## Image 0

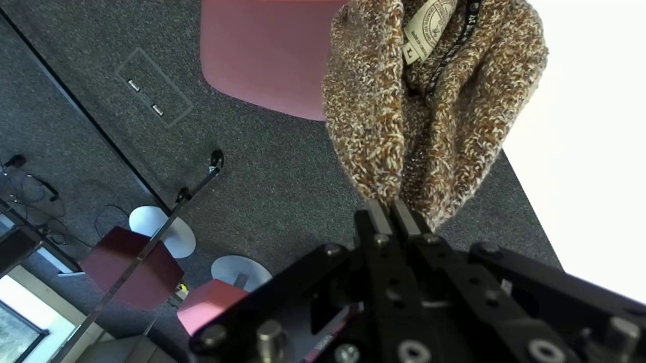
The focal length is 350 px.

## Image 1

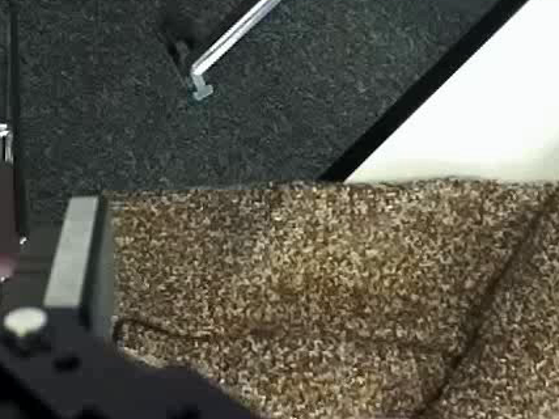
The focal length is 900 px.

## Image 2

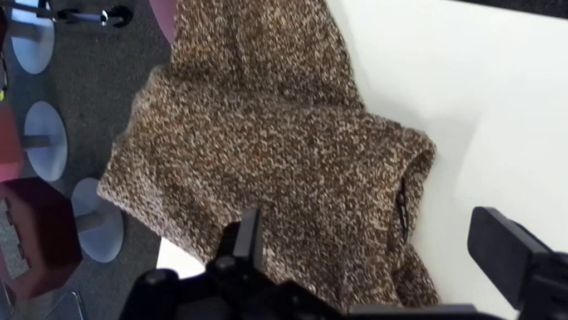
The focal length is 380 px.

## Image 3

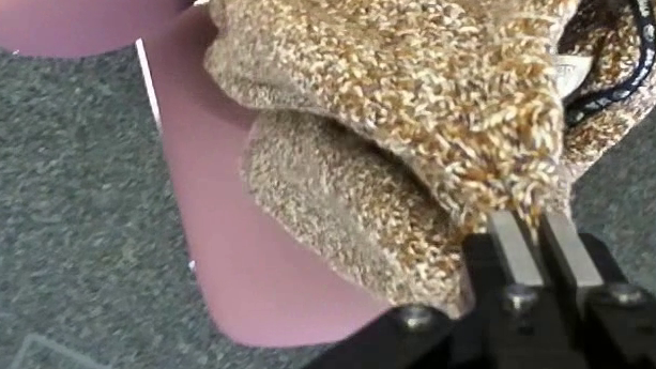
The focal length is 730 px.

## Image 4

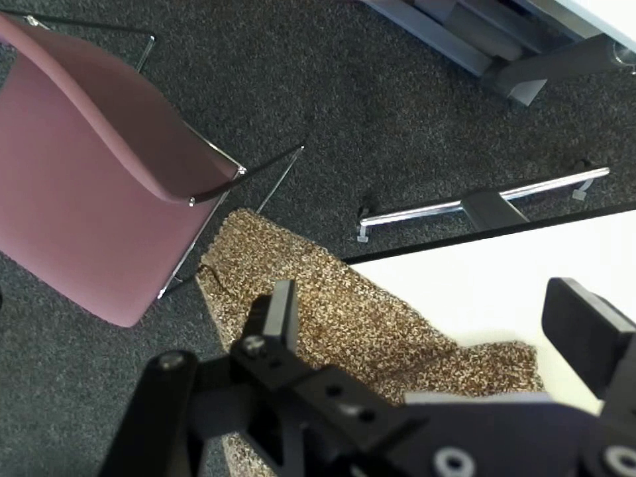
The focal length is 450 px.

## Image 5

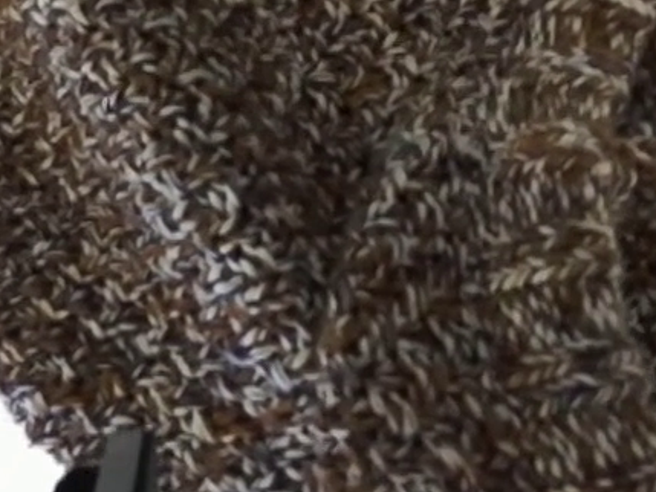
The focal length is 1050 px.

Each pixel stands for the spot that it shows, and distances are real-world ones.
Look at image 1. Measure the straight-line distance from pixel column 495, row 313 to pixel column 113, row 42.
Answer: 0.8 meters
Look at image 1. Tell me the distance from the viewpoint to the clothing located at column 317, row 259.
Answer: 0.6 meters
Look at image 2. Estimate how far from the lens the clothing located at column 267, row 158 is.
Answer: 0.4 meters
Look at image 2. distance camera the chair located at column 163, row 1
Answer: 0.9 meters
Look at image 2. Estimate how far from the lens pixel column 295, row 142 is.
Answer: 0.4 meters
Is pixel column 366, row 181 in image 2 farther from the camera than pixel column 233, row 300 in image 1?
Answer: no
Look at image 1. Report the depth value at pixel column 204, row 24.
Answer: 1.3 meters
